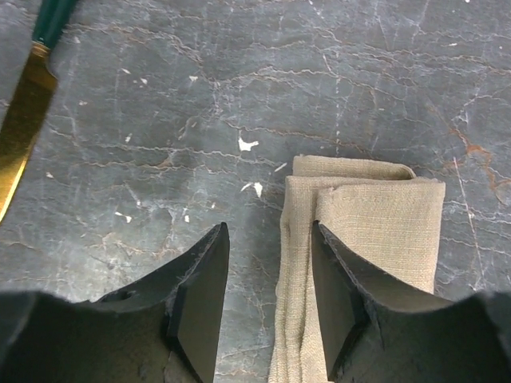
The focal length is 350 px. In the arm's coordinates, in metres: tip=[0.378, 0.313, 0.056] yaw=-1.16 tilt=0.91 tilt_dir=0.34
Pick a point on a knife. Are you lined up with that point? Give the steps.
Knife: pixel (37, 85)
Going straight down, the gripper lands at: (263, 224)
Error right in the image ≈ -0.118 m
Error up in the image ≈ 0.072 m
Image right, in the arm's axes = (cos(yaw), sin(yaw)) = (cos(-1.16), sin(-1.16)) = (0.399, -0.917)
Image up, in the arm's axes = (-sin(yaw), cos(yaw)) = (0.917, 0.399)
Move = error right × image right + error up × image up = -0.118 × (0.399, -0.917) + 0.072 × (0.917, 0.399) = (0.019, 0.137) m
New position = tip + move = (0.378, 0.313) + (0.019, 0.137) = (0.397, 0.450) m
Length of the move = √(0.019² + 0.137²) = 0.138 m
Lined up (within 0.02 m)? 0.138 ≥ 0.02, so no
